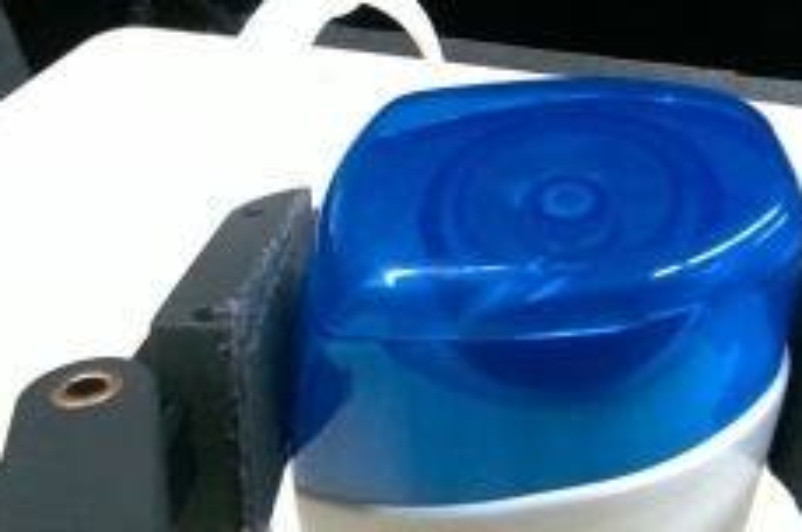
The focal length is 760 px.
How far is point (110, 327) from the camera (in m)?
0.283
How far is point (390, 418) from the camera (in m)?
0.071
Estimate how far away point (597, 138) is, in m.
0.081
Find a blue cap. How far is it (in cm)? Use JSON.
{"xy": [562, 236], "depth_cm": 7.1}
